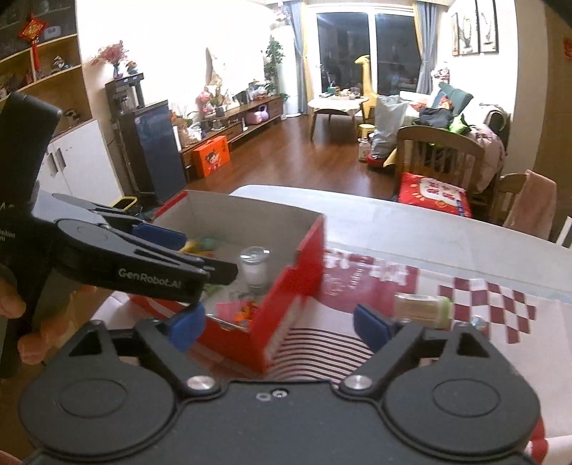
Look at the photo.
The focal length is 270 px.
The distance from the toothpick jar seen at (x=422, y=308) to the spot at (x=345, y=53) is 496 centimetres.
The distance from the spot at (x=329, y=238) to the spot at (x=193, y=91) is 298 centimetres.
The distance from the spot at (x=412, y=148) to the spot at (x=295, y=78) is 345 centimetres.
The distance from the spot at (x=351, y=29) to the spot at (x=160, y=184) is 412 centimetres.
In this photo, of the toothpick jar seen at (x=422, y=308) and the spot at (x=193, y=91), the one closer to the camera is the toothpick jar seen at (x=422, y=308).
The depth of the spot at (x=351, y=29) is 339 centimetres.
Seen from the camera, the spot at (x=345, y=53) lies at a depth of 373 centimetres.
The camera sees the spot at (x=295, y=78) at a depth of 411 centimetres.
